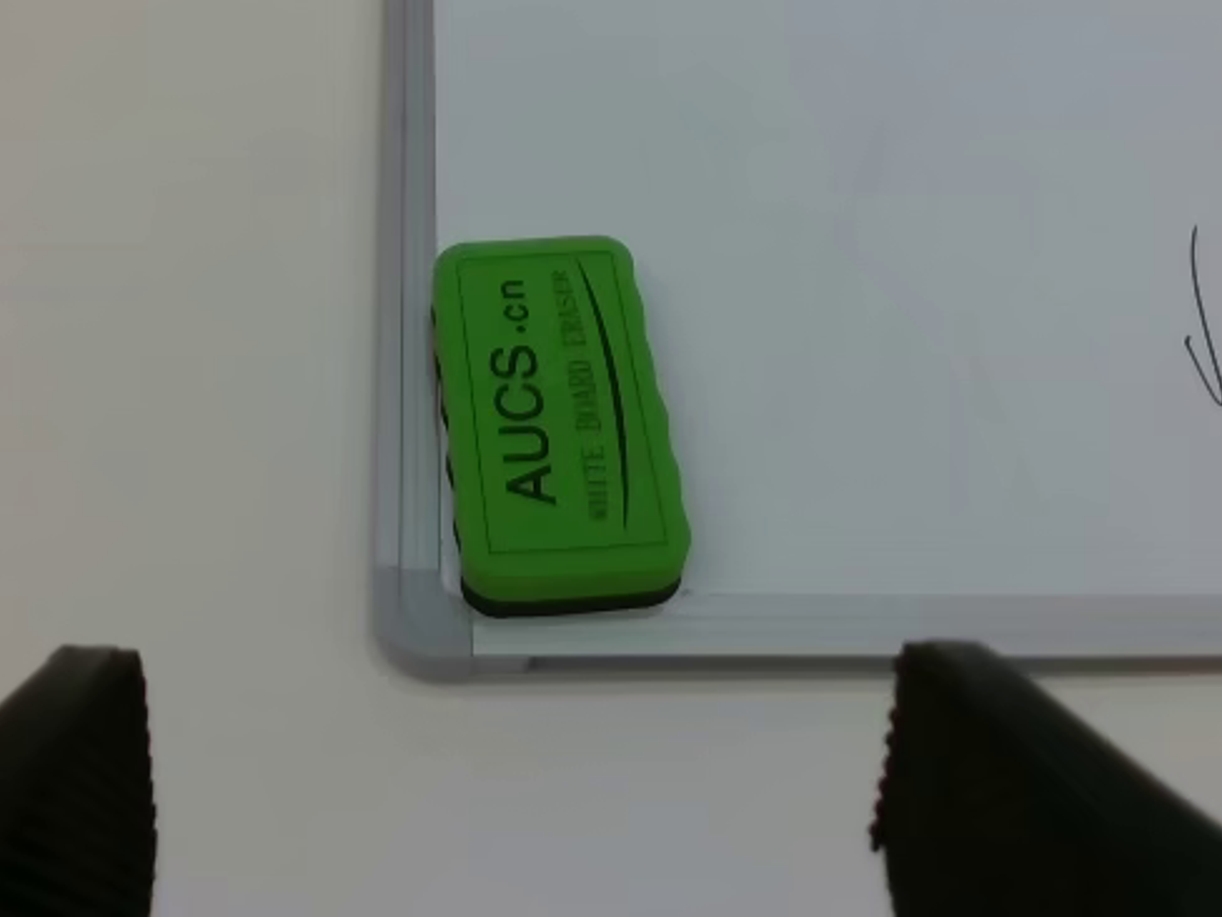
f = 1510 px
open gripper how much for the eraser, in centimetres? Roughly is fine. Leave out the unit. Answer: 6
How far is the eraser from where the picture was taken, in centimetres? Roughly is fine. Leave out the unit. Answer: 41
